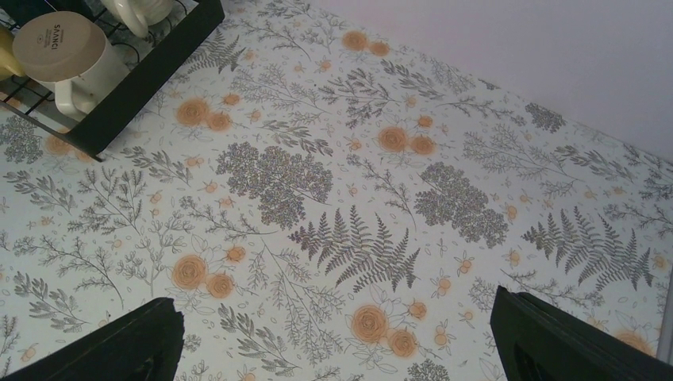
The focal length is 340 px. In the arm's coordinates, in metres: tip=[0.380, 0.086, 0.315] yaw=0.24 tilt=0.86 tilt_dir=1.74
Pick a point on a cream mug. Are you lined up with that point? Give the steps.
Cream mug: pixel (66, 55)
Where the gripper would land, going straight down: (327, 335)
Gap right in the picture ≈ -0.294 m
Gap up in the picture ≈ 0.280 m
Picture right, in the arm's axes = (cos(yaw), sin(yaw)) = (cos(0.24), sin(0.24)) = (0.971, 0.238)
Picture up, in the arm's axes = (-sin(yaw), cos(yaw)) = (-0.238, 0.971)
Move = gap right × picture right + gap up × picture up = -0.294 × (0.971, 0.238) + 0.280 × (-0.238, 0.971) = (-0.352, 0.202) m
Target = tip + move = (0.380, 0.086) + (-0.352, 0.202) = (0.028, 0.288) m
Distance to move = √((-0.352)² + 0.202²) = 0.406 m
Lined up (within 0.02 m)? 0.406 ≥ 0.02, so no
